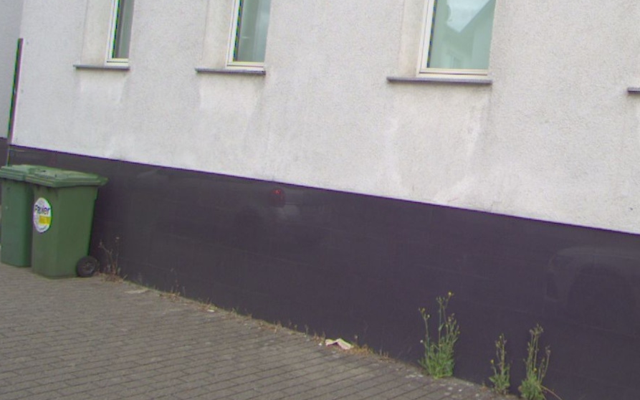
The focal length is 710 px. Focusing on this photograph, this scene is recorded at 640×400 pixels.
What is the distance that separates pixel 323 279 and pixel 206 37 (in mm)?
2474

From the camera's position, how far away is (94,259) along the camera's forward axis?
7.34 m

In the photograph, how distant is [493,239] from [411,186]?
769 millimetres

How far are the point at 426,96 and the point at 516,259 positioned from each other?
133 centimetres

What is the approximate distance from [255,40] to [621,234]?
413 cm

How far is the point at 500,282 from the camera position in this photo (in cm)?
453

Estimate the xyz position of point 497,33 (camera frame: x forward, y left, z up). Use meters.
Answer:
(4.60, -1.18, 1.08)

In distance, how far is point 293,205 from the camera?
574 centimetres

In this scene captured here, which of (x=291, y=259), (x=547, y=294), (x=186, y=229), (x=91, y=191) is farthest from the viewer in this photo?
(x=91, y=191)

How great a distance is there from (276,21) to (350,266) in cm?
208

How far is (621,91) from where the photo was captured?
4.04 m

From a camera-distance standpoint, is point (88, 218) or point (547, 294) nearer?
point (547, 294)

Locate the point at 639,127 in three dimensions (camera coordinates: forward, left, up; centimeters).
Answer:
(397, -190, 42)

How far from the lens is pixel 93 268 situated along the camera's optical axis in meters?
7.16

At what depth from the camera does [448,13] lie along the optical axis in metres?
5.25

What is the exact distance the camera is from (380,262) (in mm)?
5140

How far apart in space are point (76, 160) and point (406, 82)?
4016mm

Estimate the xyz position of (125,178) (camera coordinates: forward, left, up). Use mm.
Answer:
(7199, 1785, 202)

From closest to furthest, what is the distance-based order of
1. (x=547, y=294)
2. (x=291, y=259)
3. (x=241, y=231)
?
(x=547, y=294) → (x=291, y=259) → (x=241, y=231)

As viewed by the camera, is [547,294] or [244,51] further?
[244,51]

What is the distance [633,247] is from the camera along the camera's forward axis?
396cm

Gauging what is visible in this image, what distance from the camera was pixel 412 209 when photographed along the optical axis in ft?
16.5
